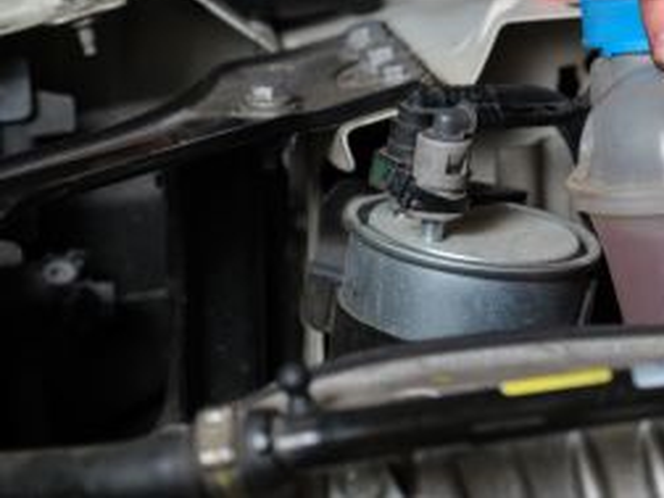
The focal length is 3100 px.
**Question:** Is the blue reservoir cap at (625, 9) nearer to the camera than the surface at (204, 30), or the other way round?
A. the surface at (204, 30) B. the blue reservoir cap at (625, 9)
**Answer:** B.

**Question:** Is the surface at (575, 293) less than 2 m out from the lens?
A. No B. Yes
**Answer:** B.

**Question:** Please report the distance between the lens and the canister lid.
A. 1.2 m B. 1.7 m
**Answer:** A.

